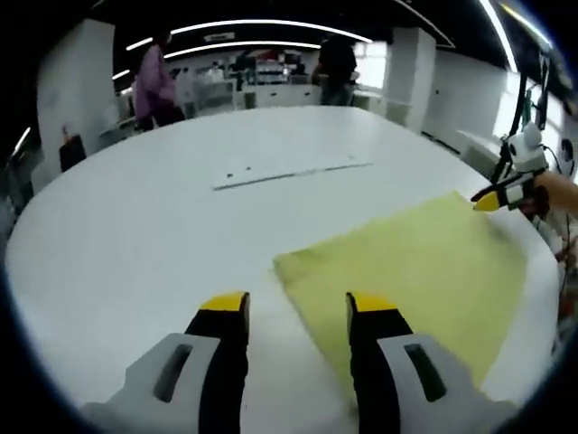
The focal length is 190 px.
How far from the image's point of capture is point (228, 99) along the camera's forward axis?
65.86 inches

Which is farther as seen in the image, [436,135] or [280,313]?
[436,135]

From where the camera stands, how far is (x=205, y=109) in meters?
1.672

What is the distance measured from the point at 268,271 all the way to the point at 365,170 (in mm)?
251

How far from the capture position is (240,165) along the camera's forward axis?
12.54 inches

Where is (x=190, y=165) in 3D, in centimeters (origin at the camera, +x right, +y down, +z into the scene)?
(-20.5, -9.1, 32.0)

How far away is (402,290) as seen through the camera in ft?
0.478

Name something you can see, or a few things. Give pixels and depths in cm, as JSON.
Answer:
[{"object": "yellow garment", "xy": [415, 280], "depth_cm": 15.2}, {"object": "white bench", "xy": [181, 208], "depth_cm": 22.6}]

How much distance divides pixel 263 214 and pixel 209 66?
6.307 meters

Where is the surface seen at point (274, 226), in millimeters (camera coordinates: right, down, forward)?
(-25, 15, 210)

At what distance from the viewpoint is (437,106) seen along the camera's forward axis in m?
3.065

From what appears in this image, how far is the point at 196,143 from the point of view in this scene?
410mm

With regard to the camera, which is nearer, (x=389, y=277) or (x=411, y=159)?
(x=389, y=277)

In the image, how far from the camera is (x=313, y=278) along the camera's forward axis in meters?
0.159

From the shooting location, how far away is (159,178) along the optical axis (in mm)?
285

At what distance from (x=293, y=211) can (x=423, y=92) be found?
462.8 centimetres

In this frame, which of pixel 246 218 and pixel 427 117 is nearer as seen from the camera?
pixel 246 218

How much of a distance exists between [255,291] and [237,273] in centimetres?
2.5
